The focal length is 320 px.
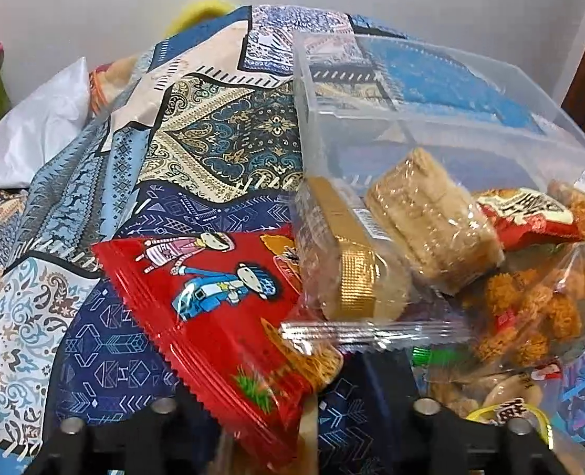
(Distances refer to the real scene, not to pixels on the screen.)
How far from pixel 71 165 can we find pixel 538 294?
1.367ft

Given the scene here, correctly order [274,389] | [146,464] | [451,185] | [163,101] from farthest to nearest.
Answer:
[163,101] → [451,185] → [274,389] → [146,464]

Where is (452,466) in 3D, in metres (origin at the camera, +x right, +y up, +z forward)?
(0.034, -0.048, 0.049)

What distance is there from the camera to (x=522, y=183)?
21.6 cm

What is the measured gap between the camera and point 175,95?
293 millimetres

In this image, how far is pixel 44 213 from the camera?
224 mm

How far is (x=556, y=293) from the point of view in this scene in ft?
0.306

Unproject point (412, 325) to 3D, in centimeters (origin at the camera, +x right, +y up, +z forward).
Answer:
(4.1, -3.0, 10.2)

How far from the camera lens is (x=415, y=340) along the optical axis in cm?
9.9

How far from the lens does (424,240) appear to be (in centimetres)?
12.5

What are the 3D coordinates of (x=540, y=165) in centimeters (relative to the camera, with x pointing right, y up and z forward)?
(19.7, 6.2, 19.8)

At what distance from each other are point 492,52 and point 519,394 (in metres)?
1.883

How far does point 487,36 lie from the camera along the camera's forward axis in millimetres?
1210

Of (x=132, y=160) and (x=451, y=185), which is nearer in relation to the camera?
(x=451, y=185)

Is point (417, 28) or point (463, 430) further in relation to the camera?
point (417, 28)

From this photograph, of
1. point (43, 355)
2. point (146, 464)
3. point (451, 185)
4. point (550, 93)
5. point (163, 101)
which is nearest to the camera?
point (146, 464)

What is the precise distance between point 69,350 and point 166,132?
0.675 feet

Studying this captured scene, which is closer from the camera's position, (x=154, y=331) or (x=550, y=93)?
(x=154, y=331)

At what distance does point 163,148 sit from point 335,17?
402 mm

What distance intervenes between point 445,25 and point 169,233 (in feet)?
5.378

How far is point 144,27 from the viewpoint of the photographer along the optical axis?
1007 mm

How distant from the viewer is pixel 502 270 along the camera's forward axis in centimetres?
14.0

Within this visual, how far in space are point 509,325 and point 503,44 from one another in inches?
75.17
